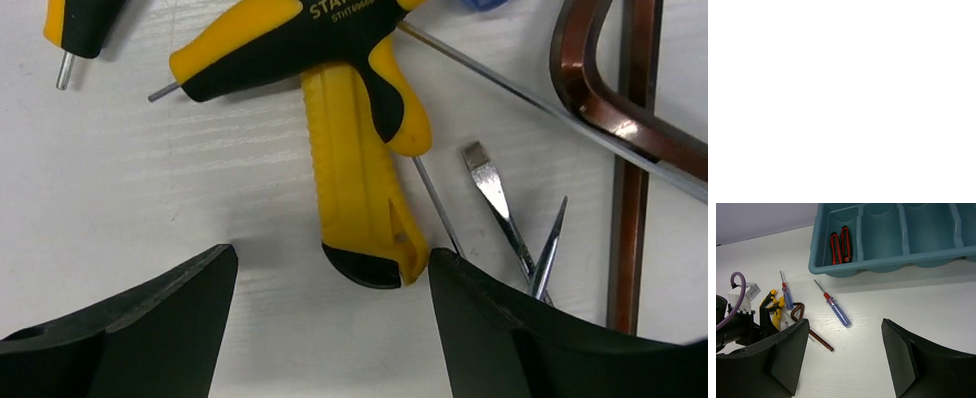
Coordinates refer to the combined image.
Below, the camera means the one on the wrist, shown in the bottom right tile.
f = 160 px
**Question:** what depth is the tray seen at (886,264) at
Tell me briefly.
**Answer:** Estimated at 14.5 inches.

**Question:** How far is the point at (964,223) from me, looking through this camera? Tell me briefly.
**Answer:** It's roughly 16.8 inches from the lens.

**Question:** Please determine how far apart the tray seen at (886,264) and the point at (964,223) are. Tell me briefly.
**Answer:** Somewhere around 10.4 inches.

**Question:** The lone blue screwdriver seen at (837,312) is how far from the camera? Tell me briefly.
**Answer:** Looks like 17.2 inches.

**Question:** The point at (744,254) vs the point at (958,300): how much deeper into the scene is the first? Tell me briefly.
**Answer:** I'd say 12.5 inches.

